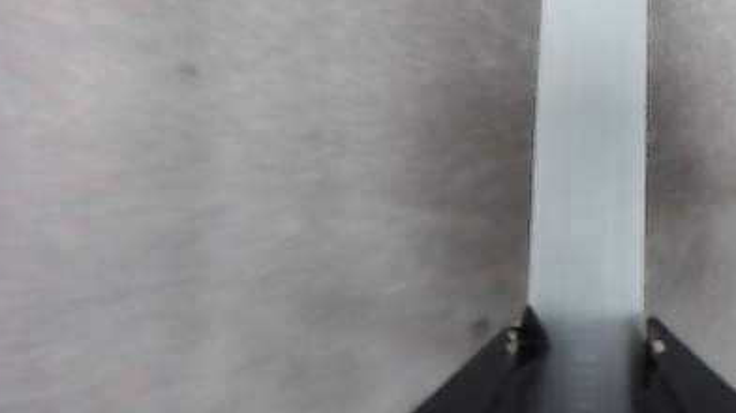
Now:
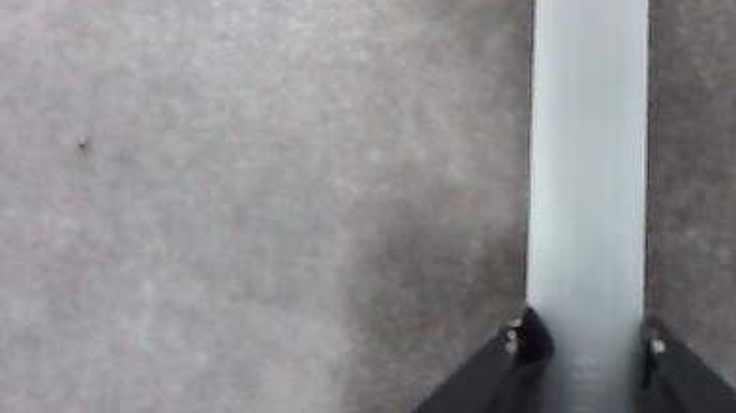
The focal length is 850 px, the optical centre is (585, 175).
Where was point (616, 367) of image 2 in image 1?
moved
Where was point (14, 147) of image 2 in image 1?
[276, 145]
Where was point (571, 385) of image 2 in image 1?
moved
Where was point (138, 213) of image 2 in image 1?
[352, 174]
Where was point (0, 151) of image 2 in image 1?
[268, 147]
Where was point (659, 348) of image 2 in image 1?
on the gripper
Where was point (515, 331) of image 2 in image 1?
on the gripper
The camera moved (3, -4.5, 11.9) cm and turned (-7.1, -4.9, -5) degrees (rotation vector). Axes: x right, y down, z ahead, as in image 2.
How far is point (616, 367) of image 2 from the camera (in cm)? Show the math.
Match in image 1: it moved, so can't triangulate
Depth by eye: about 12.3 cm
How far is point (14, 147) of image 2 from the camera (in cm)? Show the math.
Match in image 1: (276, 145)
Lens distortion: small
Corrected for the turn = (276, 145) rotated by (7.1, 4.9, 5) degrees = (361, 17)
Parallax in x = 361 - 14 = 347 px
Pixels from centre = 361 - 585 = -224 px
Depth = (focal length * move right - pixels from centre * move ahead) / parallax = (850 * 3 - (-224) * 11.9) / 347 = (2550 - (-2665.6)) / 347 = 5215.6 / 347 = 15.0 cm
